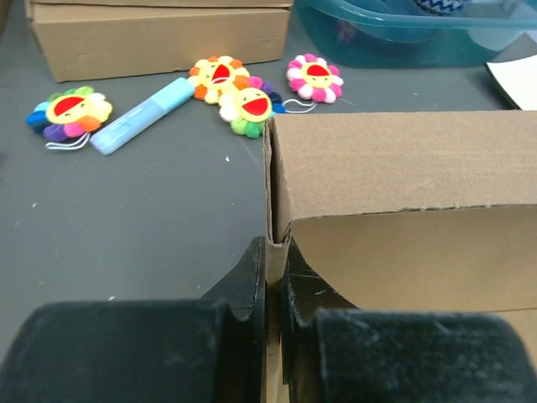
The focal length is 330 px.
The estimated width of the blue marker is 0.8 inches.
Measured point to point, the cardboard near 109,41 and the box near 409,209 are 13.6 inches apart.
The true length of the blue marker, not its pixel size, is 4.6 inches.
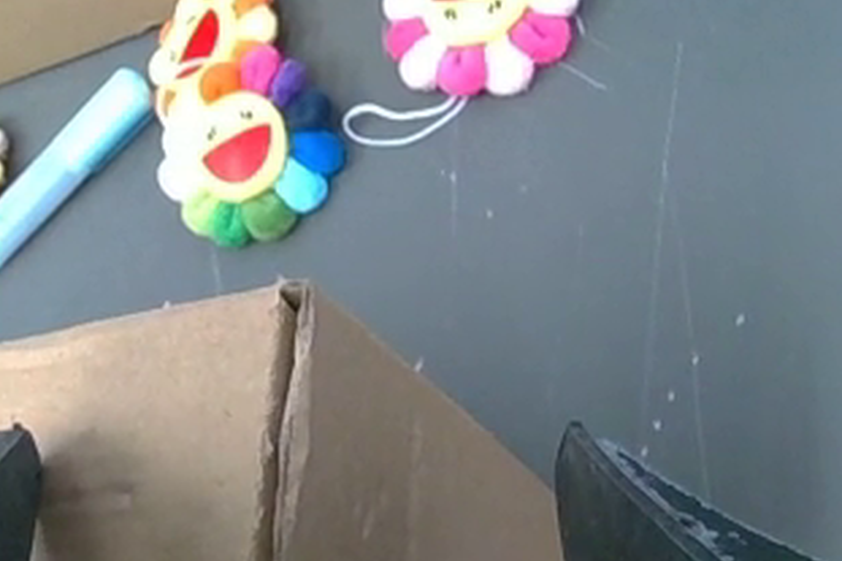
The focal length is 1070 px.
The estimated width of the flower toy near 253,163 is 2.7 inches.
